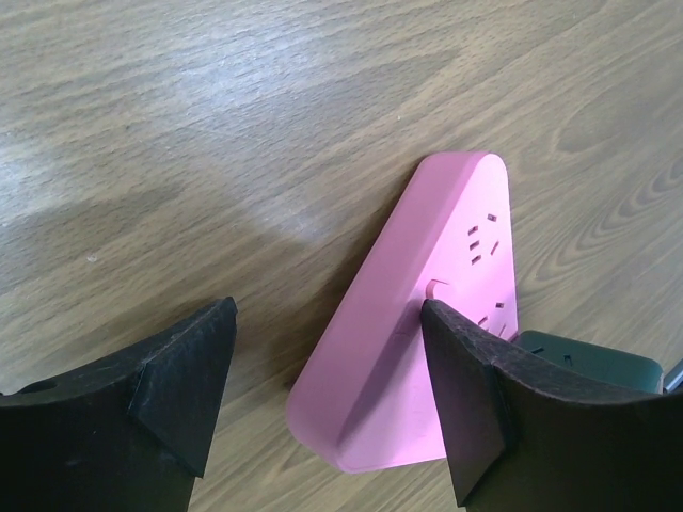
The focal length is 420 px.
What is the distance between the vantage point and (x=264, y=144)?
152mm

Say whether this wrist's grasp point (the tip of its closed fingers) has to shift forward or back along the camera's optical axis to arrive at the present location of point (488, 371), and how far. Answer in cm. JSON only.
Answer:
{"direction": "back", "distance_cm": 6.4}

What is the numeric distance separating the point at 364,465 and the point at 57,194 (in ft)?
0.436

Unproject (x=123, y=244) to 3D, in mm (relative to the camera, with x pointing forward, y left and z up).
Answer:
(137, 73, 6)

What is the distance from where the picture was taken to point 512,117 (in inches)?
8.33

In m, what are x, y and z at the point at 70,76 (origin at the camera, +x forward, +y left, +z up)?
(0.120, 0.080, 0.054)

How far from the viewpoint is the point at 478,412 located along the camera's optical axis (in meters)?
0.091

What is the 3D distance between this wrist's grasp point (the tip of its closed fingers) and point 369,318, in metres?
0.016

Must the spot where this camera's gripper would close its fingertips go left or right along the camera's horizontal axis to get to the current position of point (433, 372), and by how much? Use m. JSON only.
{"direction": "right", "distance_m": 0.035}

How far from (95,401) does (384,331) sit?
0.095m

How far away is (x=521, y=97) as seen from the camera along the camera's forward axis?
0.693 feet

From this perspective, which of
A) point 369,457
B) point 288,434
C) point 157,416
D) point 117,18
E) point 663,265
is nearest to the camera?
point 157,416

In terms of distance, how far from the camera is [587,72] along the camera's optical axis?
0.232 m

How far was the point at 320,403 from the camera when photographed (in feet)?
0.476

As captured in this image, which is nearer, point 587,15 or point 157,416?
point 157,416

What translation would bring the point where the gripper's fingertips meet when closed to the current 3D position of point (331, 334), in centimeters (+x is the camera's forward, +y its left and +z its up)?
(0.8, -0.1, -1.1)

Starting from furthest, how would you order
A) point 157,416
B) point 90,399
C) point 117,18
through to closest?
1. point 117,18
2. point 157,416
3. point 90,399

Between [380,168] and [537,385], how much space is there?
4.92 inches

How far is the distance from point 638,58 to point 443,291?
8.64 inches

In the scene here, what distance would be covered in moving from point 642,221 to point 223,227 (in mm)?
296

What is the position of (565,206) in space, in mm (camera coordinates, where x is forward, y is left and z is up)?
(248, -132, 33)

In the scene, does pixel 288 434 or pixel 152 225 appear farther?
pixel 288 434

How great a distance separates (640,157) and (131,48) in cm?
30.4

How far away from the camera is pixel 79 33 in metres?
0.119

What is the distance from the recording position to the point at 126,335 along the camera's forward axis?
14.3cm

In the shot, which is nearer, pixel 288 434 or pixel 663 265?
pixel 288 434

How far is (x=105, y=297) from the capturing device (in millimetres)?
137
